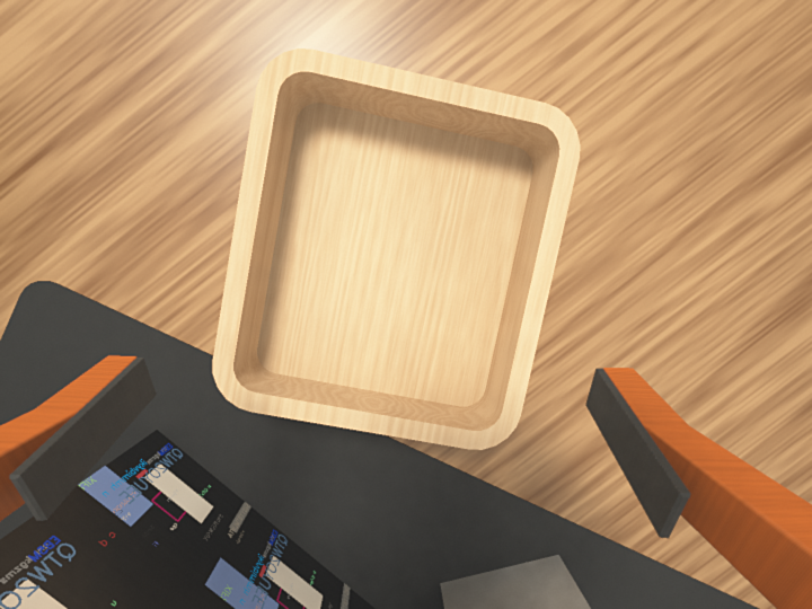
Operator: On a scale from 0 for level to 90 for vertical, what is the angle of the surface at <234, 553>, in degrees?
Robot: 90
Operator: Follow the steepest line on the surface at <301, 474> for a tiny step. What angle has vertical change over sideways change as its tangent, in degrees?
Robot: 0
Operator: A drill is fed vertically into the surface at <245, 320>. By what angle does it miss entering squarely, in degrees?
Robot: 89
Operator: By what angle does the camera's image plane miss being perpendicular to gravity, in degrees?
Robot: 6
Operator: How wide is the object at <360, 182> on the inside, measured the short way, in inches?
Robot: 4.4
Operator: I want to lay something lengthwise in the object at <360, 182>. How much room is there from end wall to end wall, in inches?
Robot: 5.0
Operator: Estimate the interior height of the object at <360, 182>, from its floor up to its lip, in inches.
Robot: 1.2
